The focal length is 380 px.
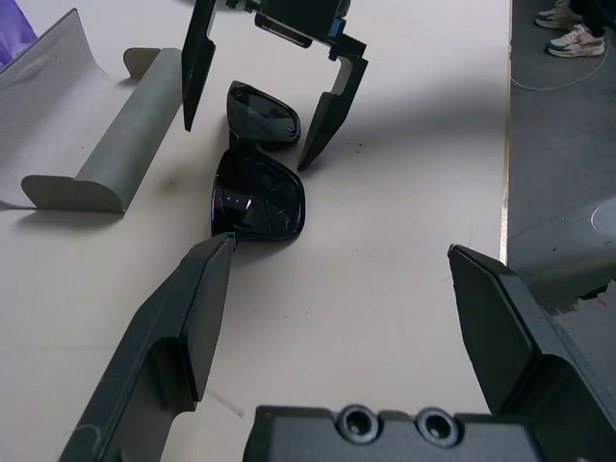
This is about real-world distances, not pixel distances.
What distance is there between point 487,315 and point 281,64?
296 millimetres

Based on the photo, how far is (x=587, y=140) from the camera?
4.479 ft

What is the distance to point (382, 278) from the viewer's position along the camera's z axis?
0.194 m

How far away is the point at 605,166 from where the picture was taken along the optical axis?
1279 mm

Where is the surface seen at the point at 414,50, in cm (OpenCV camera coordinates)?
(9.6, -16.6, 34.1)

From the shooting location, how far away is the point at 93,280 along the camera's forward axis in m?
0.197

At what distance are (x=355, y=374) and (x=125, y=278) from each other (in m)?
0.126

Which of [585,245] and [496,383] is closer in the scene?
[496,383]

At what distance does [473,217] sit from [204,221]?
0.510 ft

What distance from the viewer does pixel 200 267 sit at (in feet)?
0.320

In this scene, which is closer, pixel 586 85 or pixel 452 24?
pixel 452 24

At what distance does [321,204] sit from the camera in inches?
8.95

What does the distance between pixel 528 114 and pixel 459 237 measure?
1.563m

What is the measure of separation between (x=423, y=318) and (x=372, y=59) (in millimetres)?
247

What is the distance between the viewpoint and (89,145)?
263 mm

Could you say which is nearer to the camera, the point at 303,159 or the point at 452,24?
the point at 303,159

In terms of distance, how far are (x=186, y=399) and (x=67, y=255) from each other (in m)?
0.161

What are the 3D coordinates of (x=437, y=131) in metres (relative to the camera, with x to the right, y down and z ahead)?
(0.092, -0.073, 0.268)

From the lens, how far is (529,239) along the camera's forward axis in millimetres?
426

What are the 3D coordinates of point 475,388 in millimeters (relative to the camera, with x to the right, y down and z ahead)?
(71, 66, 160)

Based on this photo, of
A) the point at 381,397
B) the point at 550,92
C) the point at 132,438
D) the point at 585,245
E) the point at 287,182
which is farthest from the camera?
the point at 550,92

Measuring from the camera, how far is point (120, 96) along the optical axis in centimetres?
30.0

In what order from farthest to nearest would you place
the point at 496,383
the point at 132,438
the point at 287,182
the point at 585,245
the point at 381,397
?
1. the point at 585,245
2. the point at 287,182
3. the point at 381,397
4. the point at 496,383
5. the point at 132,438
